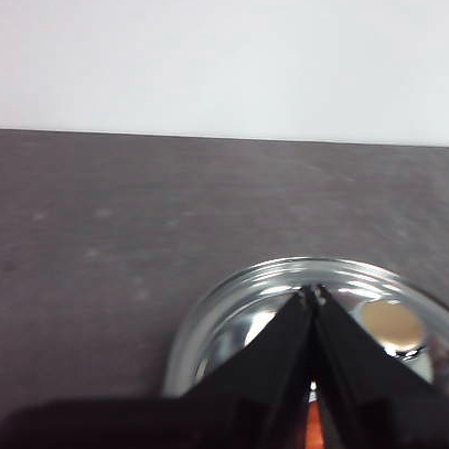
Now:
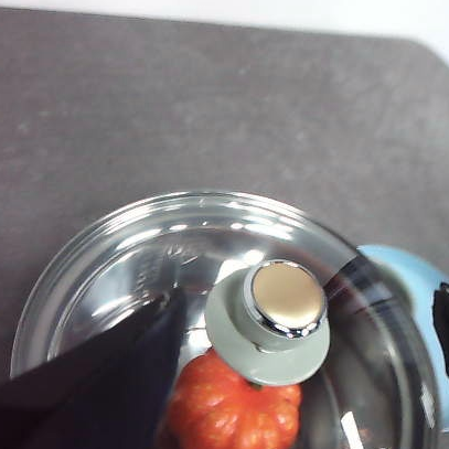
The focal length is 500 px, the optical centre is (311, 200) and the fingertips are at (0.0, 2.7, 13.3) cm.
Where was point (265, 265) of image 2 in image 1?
[371, 301]
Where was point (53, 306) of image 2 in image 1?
[202, 332]
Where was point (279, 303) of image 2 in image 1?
[387, 333]
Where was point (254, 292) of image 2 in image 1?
[365, 322]
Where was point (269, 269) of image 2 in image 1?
[375, 304]
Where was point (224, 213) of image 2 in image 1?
[336, 278]
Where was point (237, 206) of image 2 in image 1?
[346, 273]
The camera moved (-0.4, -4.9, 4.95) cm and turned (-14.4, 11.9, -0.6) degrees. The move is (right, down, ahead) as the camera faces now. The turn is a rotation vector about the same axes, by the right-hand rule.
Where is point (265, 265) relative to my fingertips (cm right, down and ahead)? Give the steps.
In image 1: (371, 301)
Lens distortion: small
Without the rotation = (371, 301) rotated by (14.4, -11.9, 0.6) degrees = (266, 173)
Parallax in y = 173 - 265 = -92 px
Pixels from centre = 173 - 200 = -27 px
Depth = (focal length * move down - pixels from centre * move ahead) / parallax = (500 * (-4.9) - (-27) * 4.95) / (-92) = (-2450 - (-133.65)) / (-92) = -2316.35 / (-92) = 25.2 cm
Right of the camera = (x - centre x) * depth / focal length = (265 - 311) * 25.2 / 500 = -2.3 cm
Down from the camera = (y - centre y) * depth / focal length = (265 - 200) * 25.2 / 500 = 3.3 cm
Offset = (right, down, depth) - fingertips = (-2.3, 3.3, 25.2) - (0.0, 2.7, 13.3) = (-2.3, 0.6, 11.9) cm
Would the fingertips close on that exact spot? no
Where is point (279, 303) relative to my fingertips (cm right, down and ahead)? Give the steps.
In image 1: (387, 333)
Lens distortion: small
Without the rotation = (387, 333) rotated by (14.4, -11.9, 0.6) degrees = (281, 204)
Parallax in y = 204 - 303 = -99 px
Pixels from centre = 204 - 200 = 4 px
Depth = (focal length * move down - pixels from centre * move ahead) / parallax = (500 * (-4.9) - 4 * 4.95) / (-99) = (-2450 - 19.8) / (-99) = -2469.8 / (-99) = 24.9 cm
Right of the camera = (x - centre x) * depth / focal length = (279 - 311) * 24.9 / 500 = -1.6 cm
Down from the camera = (y - centre y) * depth / focal length = (303 - 200) * 24.9 / 500 = 5.1 cm
Offset = (right, down, depth) - fingertips = (-1.6, 5.1, 24.9) - (0.0, 2.7, 13.3) = (-1.6, 2.4, 11.6) cm
Would the fingertips close on that exact spot? no
